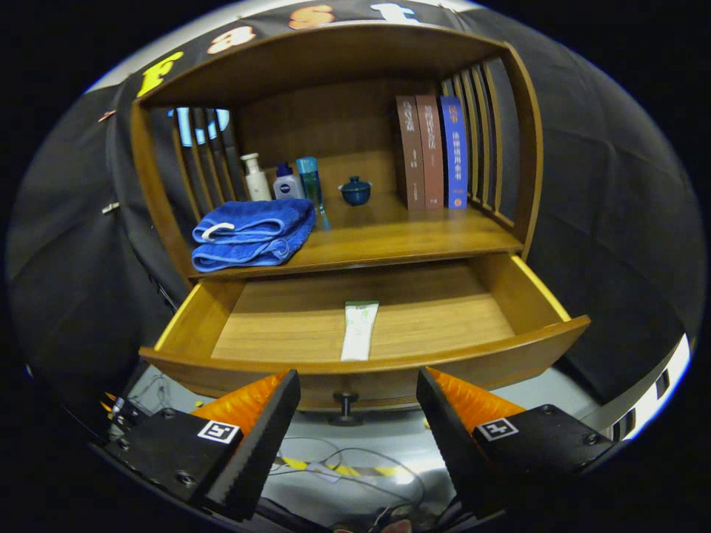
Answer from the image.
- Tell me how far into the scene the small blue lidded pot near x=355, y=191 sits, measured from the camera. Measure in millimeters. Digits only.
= 486
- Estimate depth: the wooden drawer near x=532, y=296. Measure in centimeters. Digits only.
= 25.1
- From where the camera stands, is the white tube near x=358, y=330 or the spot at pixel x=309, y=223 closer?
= white tube near x=358, y=330
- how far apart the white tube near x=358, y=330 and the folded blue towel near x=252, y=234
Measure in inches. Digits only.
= 8.9
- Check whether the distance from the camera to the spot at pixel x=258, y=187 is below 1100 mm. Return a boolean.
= True
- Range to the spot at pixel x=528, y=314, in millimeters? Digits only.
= 257
